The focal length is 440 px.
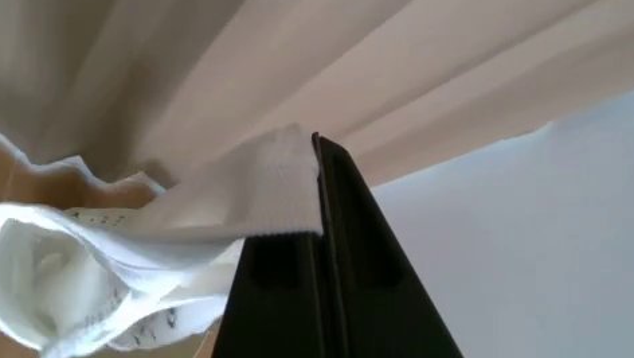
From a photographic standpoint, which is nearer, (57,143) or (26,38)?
(26,38)

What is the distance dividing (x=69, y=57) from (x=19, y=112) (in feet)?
1.000

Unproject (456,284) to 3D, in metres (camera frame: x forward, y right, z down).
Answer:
(0.961, 0.290, 0.222)

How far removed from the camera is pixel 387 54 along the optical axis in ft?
2.304

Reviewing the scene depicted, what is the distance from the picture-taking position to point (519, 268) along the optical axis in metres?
0.868

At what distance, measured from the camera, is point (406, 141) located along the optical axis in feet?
3.266

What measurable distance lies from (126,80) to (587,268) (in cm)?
87.2

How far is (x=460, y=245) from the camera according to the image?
97.1 cm

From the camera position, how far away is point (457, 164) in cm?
101.9

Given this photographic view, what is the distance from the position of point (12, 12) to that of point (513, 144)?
934 millimetres

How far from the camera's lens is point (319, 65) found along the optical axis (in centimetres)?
73.6

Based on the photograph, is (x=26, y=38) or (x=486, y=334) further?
(x=486, y=334)

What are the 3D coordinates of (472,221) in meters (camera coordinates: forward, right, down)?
(0.960, 0.324, 0.089)

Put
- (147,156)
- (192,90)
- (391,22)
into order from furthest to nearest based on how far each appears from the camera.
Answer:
1. (147,156)
2. (192,90)
3. (391,22)

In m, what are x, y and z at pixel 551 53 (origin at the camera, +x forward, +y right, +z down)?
(0.693, 0.353, -0.191)

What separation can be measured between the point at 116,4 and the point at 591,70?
741 mm

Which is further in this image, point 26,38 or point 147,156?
point 147,156

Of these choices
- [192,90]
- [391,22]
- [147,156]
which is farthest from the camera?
[147,156]

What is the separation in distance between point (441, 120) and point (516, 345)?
0.442m

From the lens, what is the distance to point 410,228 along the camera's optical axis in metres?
1.081

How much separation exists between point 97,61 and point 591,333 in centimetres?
94.5

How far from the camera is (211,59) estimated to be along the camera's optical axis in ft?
2.373

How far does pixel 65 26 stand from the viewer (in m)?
0.642
